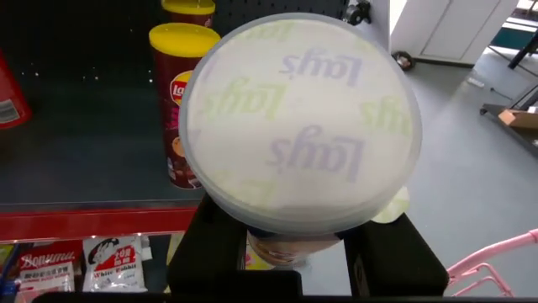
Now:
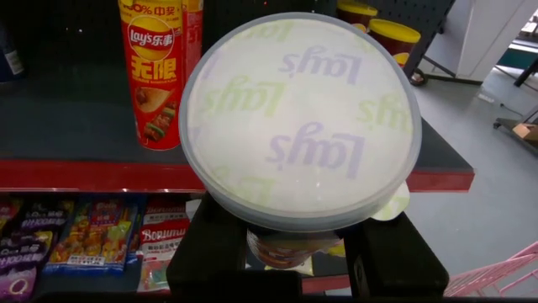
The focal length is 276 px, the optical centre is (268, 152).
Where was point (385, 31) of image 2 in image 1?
[162, 46]
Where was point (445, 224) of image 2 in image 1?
[415, 220]
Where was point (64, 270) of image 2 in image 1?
out of view
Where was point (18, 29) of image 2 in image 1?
out of view
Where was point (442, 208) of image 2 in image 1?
[414, 203]
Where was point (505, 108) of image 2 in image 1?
[495, 92]
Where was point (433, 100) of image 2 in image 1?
[418, 86]
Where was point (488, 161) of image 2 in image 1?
[471, 150]
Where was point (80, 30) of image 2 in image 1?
out of view
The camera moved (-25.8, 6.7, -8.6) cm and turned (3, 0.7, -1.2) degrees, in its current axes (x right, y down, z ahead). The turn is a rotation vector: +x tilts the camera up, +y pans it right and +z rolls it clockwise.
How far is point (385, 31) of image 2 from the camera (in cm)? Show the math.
In image 1: (162, 46)
Lens distortion: small
Without the rotation = (162, 46) rotated by (-3, -0.7, 1.2) degrees = (162, 60)
Disparity in x = 162 - 385 = -223 px
Pixels from centre = 162 - 268 = -106 px
Depth = (focal length * move right - pixels from centre * move ahead) / disparity = (276 * (-25.8) - (-106) * (-8.6)) / (-223) = (-7120.8 - 911.6) / (-223) = -8032.4 / (-223) = 36.0 cm
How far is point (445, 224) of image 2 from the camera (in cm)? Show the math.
In image 1: (415, 220)
Lens distortion: small
Without the rotation = (415, 220) rotated by (-3, -0.7, 1.2) degrees = (411, 238)
Disparity in x = 411 - 445 = -34 px
Pixels from centre = 411 - 268 = 143 px
Depth = (focal length * move right - pixels from centre * move ahead) / disparity = (276 * (-25.8) - 143 * (-8.6)) / (-34) = (-7120.8 - (-1229.8)) / (-34) = -5891 / (-34) = 173.3 cm
